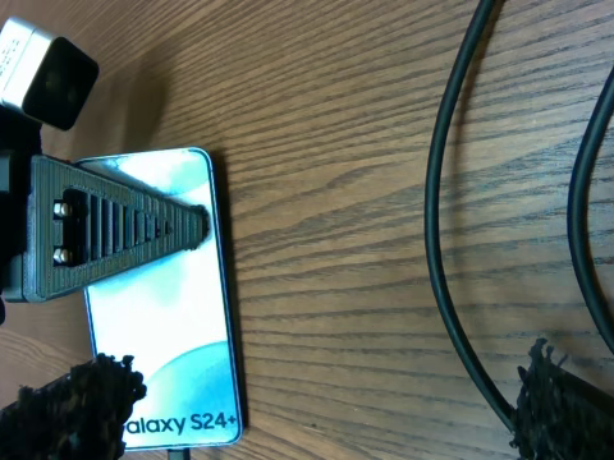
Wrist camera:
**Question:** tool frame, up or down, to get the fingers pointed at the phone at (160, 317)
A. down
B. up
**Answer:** A

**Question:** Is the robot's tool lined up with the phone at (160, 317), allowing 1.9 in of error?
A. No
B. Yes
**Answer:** A

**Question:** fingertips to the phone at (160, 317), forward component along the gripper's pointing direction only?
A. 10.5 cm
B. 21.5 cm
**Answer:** A

